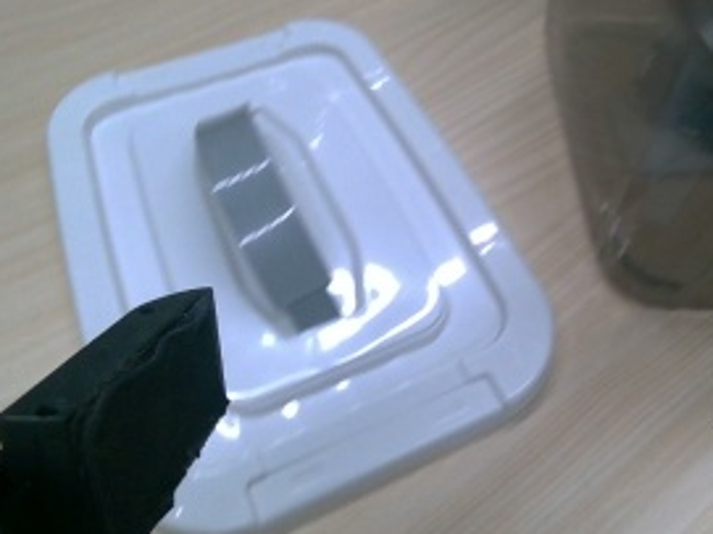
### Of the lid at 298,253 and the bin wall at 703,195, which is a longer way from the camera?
The lid

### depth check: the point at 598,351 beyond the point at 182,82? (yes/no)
No

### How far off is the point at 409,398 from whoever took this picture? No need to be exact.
Approx. 21cm

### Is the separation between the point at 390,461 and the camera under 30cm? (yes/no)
Yes

